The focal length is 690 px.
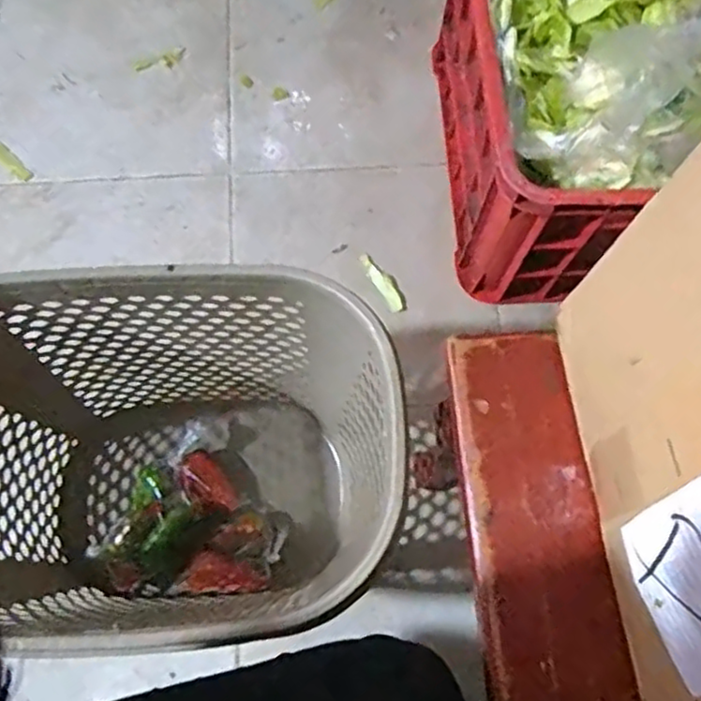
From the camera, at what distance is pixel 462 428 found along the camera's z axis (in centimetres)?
54.7

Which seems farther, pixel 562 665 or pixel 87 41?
pixel 87 41

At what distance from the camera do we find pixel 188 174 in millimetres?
1093

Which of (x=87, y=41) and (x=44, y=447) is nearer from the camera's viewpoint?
(x=44, y=447)

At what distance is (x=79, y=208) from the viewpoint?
3.528ft

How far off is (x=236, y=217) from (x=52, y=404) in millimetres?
423

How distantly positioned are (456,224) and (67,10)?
2.446 feet

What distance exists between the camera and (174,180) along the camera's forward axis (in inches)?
42.71

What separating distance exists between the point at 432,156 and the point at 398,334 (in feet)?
0.993

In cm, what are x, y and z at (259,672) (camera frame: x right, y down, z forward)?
(-6.3, 22.3, 47.6)

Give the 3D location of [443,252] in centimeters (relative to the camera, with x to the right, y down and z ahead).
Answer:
(14.0, -14.7, 103.1)

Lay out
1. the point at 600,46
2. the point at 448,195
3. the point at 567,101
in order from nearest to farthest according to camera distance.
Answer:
the point at 600,46, the point at 567,101, the point at 448,195

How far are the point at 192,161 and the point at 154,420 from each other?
41.3cm

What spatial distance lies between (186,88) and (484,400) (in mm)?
830

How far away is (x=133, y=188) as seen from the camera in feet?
3.545

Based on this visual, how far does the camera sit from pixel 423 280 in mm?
1031

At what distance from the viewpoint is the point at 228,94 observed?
1.128 metres

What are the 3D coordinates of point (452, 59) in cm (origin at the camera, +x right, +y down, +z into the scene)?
(15.9, -45.5, 107.7)

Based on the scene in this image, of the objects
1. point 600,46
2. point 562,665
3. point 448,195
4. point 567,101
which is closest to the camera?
point 562,665

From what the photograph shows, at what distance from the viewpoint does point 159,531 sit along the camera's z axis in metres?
0.839

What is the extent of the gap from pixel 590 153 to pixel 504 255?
21.5cm

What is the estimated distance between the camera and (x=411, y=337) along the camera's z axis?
1.013 meters

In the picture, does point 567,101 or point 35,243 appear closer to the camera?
point 567,101
